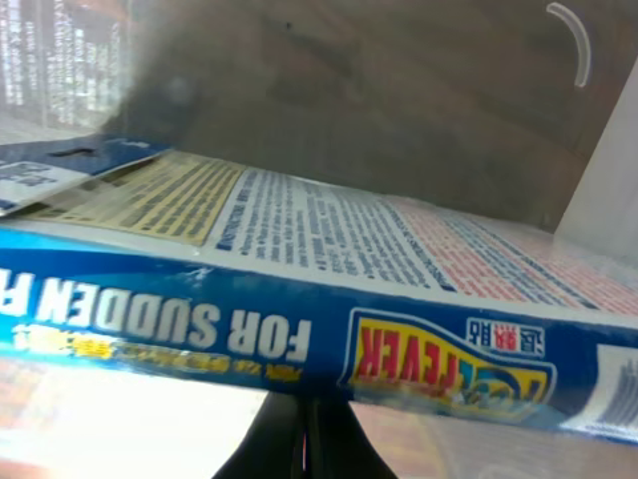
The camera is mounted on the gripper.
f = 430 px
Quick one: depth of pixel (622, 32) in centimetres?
15.4 cm
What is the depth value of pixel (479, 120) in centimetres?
16.3 cm
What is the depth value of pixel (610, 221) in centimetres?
18.2 cm
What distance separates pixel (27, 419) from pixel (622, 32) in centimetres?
30.9 cm
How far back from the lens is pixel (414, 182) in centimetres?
17.1 cm
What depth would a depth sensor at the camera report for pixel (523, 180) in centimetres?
17.5 cm
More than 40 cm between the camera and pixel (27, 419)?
no
